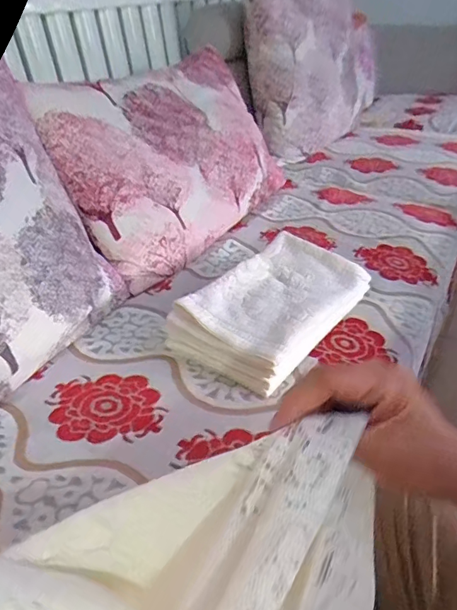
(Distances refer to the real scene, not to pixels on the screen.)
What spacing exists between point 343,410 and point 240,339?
378 mm

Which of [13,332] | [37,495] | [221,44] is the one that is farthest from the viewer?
[221,44]

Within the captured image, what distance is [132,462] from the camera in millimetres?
569

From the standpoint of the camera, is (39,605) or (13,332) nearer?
(39,605)

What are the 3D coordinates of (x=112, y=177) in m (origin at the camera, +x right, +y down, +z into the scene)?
(-0.215, -0.236, 0.869)

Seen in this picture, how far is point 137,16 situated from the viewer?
50.34 inches

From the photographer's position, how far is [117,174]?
0.872m

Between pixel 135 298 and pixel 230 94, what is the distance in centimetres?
57.8

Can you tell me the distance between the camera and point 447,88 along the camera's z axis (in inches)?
70.04

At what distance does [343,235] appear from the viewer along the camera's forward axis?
3.465 feet

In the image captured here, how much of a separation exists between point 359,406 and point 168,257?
2.297 feet

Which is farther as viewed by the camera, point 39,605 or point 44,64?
point 44,64

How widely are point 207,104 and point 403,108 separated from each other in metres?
1.032

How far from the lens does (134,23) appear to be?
128.3cm

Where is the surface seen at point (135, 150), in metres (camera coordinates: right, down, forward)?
(-0.175, -0.291, 0.885)

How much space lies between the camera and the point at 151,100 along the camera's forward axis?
0.945 meters

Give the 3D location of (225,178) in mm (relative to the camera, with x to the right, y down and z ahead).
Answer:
(-5, -281, 1041)

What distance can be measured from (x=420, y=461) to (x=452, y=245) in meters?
0.913

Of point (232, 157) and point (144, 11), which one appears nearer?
point (232, 157)

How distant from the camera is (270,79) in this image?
1305mm

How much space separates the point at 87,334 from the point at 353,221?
66.5 centimetres

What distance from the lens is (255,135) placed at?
1128 mm

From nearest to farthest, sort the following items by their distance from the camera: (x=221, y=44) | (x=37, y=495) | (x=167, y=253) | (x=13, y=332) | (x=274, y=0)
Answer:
(x=37, y=495) → (x=13, y=332) → (x=167, y=253) → (x=274, y=0) → (x=221, y=44)
